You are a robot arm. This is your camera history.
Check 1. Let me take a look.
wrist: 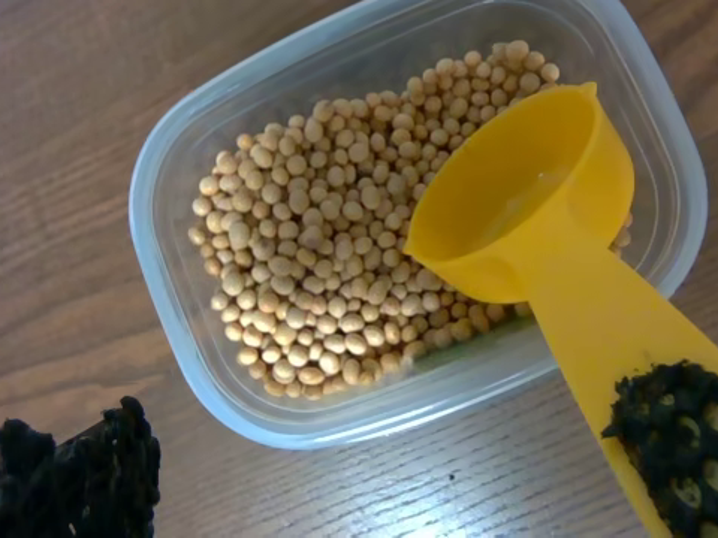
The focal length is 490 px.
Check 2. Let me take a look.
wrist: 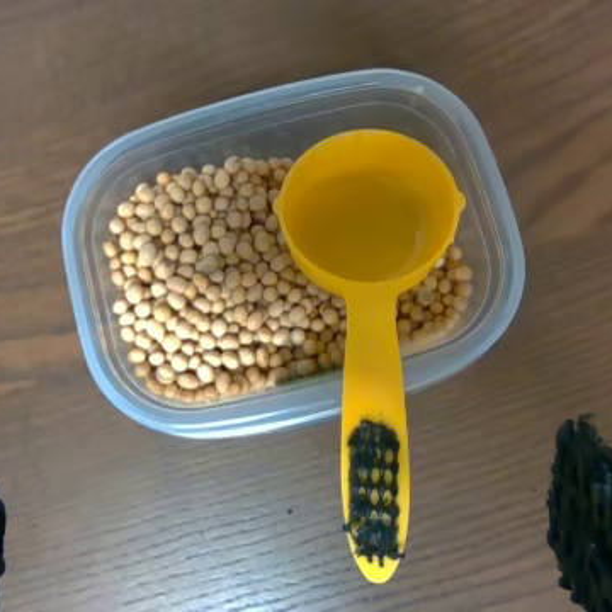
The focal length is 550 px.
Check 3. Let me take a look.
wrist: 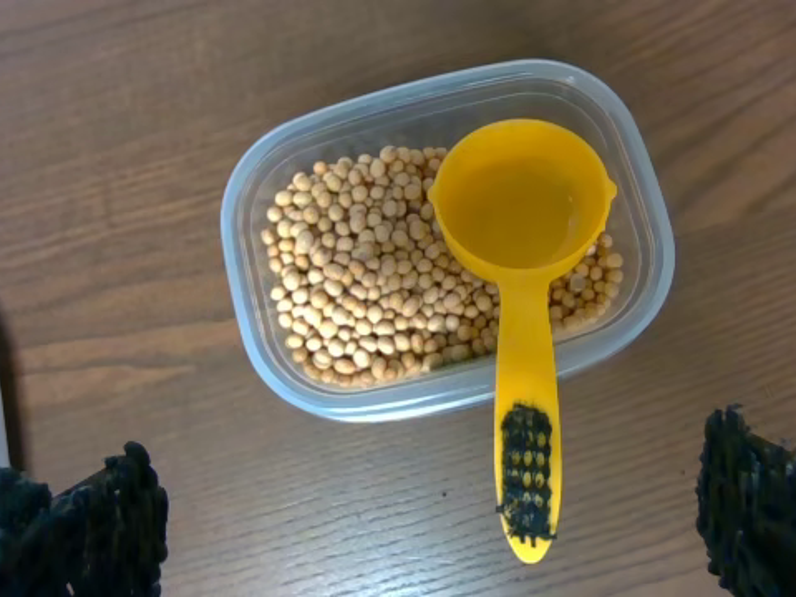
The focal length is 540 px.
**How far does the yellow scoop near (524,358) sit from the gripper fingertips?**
Approximately 98 mm.

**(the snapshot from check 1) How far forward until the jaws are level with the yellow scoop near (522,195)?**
65 mm along the approach axis.

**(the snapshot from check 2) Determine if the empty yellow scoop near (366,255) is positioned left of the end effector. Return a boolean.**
false

